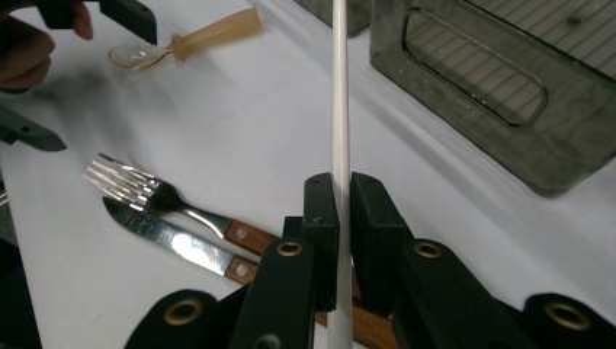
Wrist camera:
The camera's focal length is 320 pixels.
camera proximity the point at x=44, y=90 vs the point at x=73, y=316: point at x=73, y=316
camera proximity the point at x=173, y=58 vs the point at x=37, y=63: point at x=37, y=63
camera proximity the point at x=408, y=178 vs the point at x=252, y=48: point at x=408, y=178
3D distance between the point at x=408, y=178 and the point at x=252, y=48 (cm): 16.9
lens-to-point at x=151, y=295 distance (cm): 17.7
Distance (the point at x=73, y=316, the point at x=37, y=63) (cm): 16.5
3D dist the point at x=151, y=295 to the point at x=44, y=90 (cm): 22.8
